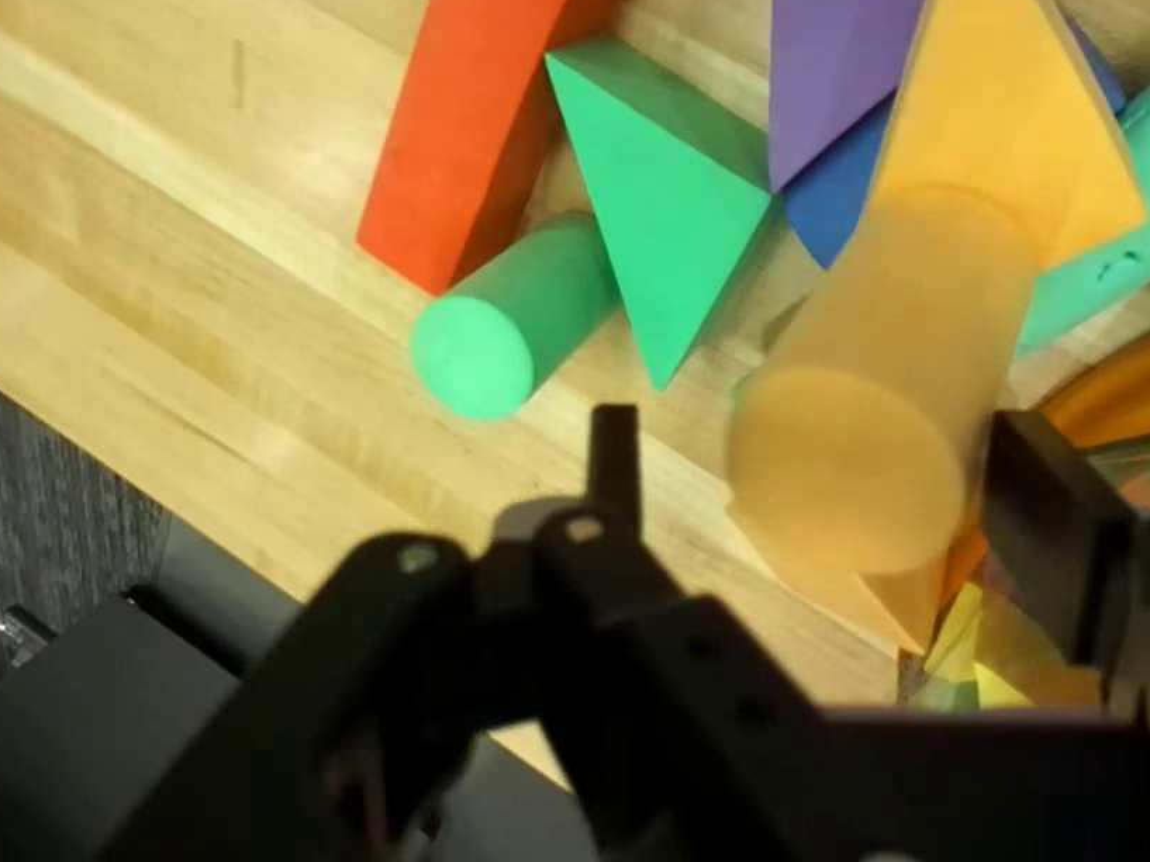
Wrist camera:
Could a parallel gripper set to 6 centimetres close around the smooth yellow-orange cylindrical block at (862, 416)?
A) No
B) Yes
B)
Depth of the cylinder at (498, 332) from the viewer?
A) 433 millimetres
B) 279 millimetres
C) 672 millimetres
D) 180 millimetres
B)
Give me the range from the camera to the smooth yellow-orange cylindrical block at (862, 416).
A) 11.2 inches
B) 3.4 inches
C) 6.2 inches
C)
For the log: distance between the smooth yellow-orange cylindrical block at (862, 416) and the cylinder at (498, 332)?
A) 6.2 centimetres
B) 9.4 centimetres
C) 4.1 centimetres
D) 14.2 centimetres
D)
